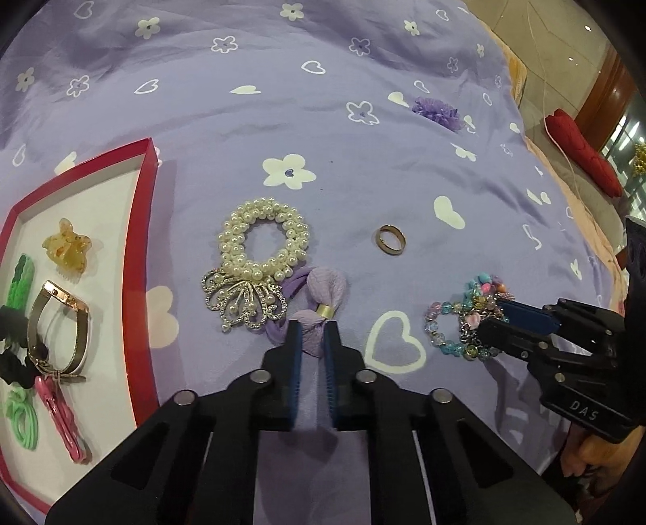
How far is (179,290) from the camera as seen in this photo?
13.1 cm

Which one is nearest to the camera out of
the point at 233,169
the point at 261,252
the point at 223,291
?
the point at 223,291

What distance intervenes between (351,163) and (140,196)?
174 millimetres

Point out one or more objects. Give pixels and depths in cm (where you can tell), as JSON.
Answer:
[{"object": "red cushion", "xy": [580, 157]}, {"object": "red tray", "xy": [141, 258], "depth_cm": 12.8}, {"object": "pearl scrunchie", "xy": [262, 242], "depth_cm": 15.4}, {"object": "watch", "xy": [60, 323]}, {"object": "purple fabric flower", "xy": [438, 110], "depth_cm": 27.8}, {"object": "lilac fabric hair tie", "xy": [320, 298]}]

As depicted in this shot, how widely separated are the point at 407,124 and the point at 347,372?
0.306 meters

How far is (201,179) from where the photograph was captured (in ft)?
0.574

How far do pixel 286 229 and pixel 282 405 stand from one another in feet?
0.364

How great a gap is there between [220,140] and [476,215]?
258 millimetres

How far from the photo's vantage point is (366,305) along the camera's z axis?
0.143 m

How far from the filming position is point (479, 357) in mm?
131

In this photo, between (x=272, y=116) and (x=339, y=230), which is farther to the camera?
(x=272, y=116)

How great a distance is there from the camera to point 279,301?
0.133 metres

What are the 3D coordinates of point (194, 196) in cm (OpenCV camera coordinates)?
(-8.8, -5.2, 16.6)

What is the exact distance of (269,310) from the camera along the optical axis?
12.9 cm

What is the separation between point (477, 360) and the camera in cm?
13.0

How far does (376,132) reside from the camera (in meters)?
0.241

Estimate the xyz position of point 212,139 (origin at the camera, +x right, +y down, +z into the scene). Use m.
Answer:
(-0.091, -0.117, 0.197)

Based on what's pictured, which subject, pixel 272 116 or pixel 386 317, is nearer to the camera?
pixel 386 317
